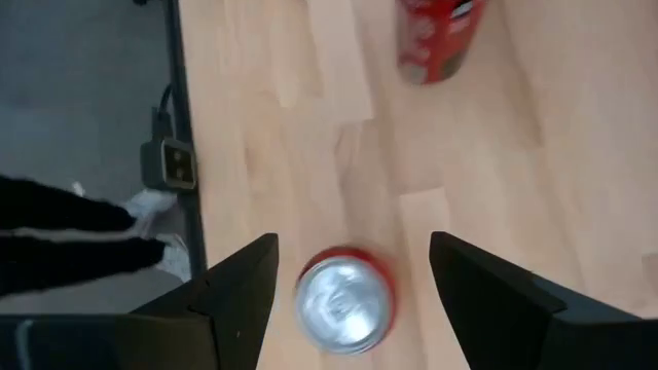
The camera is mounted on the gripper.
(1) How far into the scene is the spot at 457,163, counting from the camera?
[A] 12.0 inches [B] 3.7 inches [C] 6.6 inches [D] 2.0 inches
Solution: A
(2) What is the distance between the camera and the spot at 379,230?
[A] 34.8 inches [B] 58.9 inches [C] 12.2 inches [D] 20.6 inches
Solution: C
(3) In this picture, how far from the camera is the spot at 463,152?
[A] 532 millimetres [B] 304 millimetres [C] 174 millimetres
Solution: B
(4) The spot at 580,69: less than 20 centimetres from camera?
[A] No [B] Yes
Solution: A
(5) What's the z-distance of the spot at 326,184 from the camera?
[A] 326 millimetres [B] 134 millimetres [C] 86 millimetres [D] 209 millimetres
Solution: A
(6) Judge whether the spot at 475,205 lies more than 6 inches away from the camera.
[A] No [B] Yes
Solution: B
